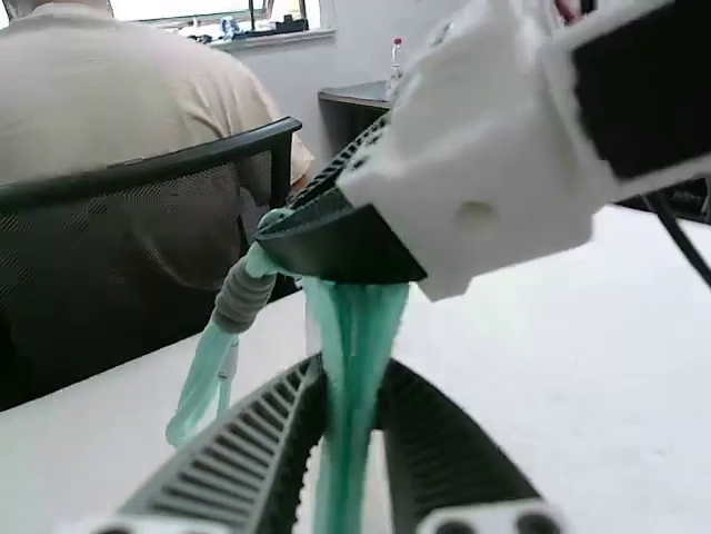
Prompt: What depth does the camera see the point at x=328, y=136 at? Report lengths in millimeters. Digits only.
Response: 2756

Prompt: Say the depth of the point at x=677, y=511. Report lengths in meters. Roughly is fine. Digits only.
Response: 0.28

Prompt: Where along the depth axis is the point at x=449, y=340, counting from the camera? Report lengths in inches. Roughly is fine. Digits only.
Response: 18

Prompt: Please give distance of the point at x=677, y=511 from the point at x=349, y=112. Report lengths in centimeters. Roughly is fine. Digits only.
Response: 268

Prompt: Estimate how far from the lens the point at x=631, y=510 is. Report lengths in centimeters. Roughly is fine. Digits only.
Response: 29

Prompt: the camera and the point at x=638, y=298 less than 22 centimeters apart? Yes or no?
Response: no

